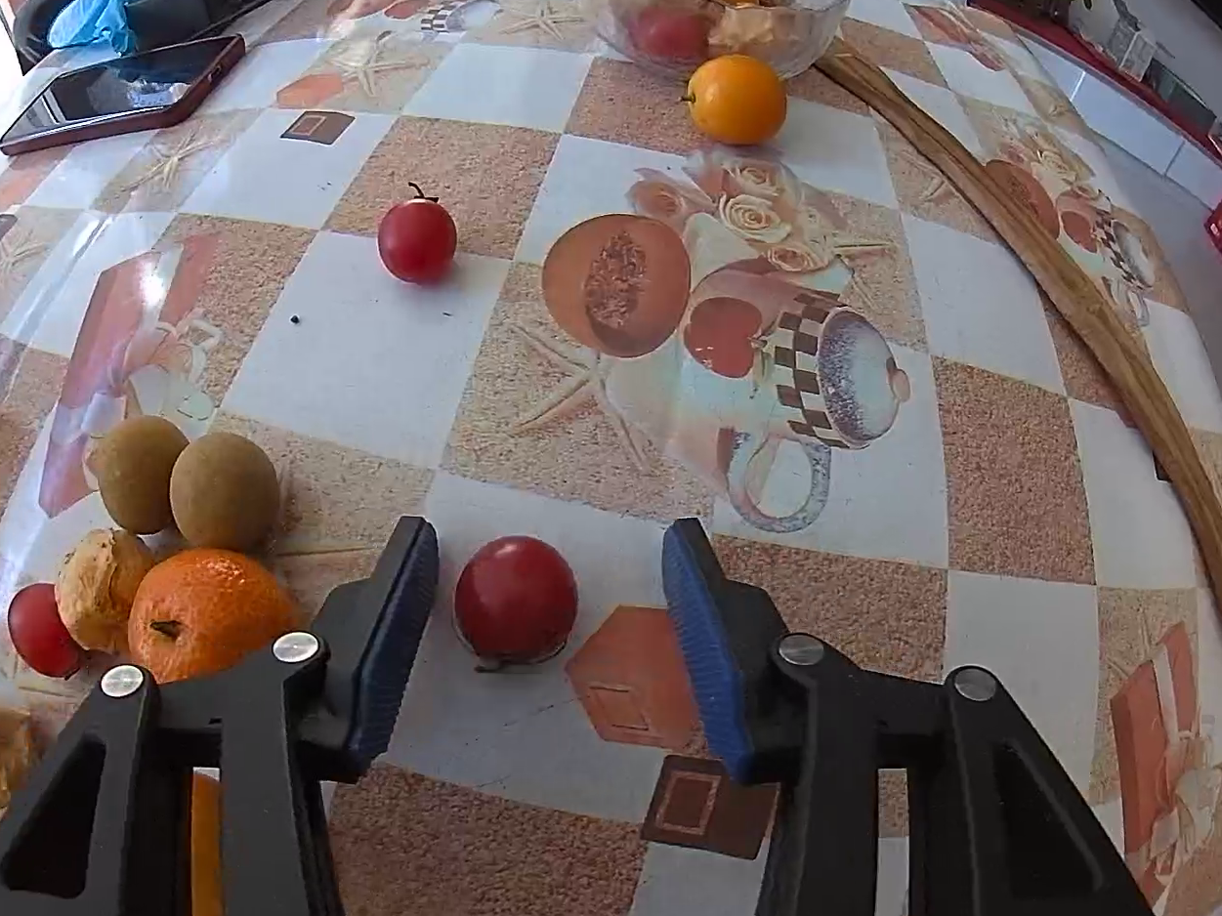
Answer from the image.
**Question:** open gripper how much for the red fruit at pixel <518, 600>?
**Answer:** approx. 2.4 centimeters

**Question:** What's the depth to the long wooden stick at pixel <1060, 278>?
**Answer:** approx. 16.0 centimeters

